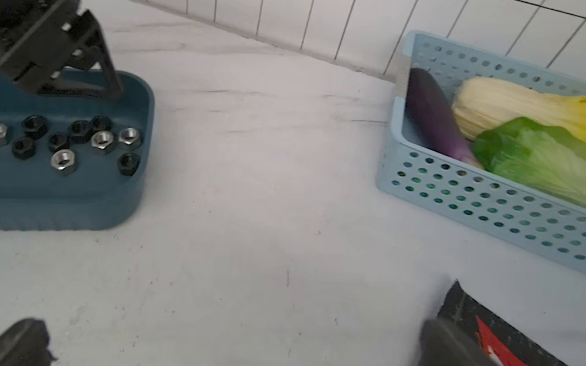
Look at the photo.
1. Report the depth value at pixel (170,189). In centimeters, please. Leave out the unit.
40.3
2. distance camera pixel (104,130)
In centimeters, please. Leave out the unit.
41.5
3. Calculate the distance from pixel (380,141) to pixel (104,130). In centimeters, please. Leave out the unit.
34.1
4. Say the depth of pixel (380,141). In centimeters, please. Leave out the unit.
51.3
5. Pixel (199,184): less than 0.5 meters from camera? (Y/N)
Y.
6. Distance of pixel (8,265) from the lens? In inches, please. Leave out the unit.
12.7
